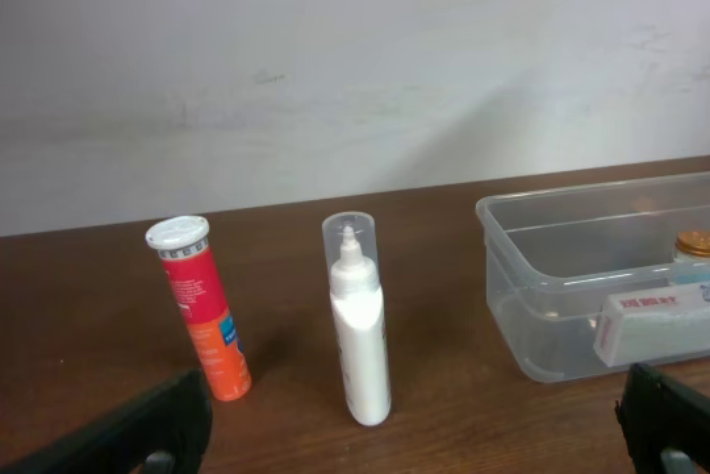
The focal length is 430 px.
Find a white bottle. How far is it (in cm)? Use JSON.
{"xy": [355, 282], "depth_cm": 23.9}
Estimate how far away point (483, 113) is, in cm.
61.8
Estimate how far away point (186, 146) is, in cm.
55.4
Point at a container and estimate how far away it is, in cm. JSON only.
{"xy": [580, 238], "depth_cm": 39.6}
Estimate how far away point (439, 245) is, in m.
0.50
